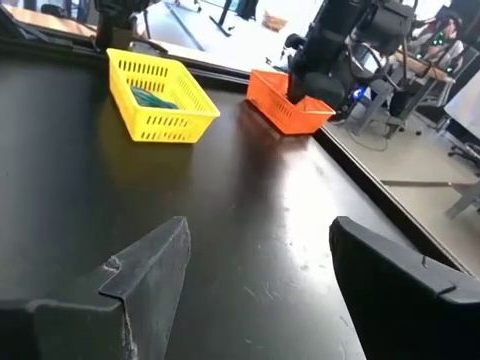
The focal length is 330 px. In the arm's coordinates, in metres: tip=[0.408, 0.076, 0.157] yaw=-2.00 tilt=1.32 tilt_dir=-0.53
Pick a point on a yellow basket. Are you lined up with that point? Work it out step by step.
Yellow basket: pixel (157, 125)
Going straight down, the gripper lands: below the picture
Offset right in the picture ≈ -0.065 m
Offset up in the picture ≈ 0.284 m
Picture right, in the arm's axes = (cos(yaw), sin(yaw)) = (cos(-2.00), sin(-2.00)) = (-0.416, -0.909)
Picture up, in the arm's axes = (-sin(yaw), cos(yaw)) = (0.909, -0.416)
Move = offset right × picture right + offset up × picture up = -0.065 × (-0.416, -0.909) + 0.284 × (0.909, -0.416) = (0.285, -0.059) m
Goal = tip + move = (0.408, 0.076) + (0.285, -0.059) = (0.693, 0.017) m
Distance to move = √(0.285² + (-0.059)²) = 0.291 m
Lined up (within 0.02 m)? 0.291 ≥ 0.02, so no
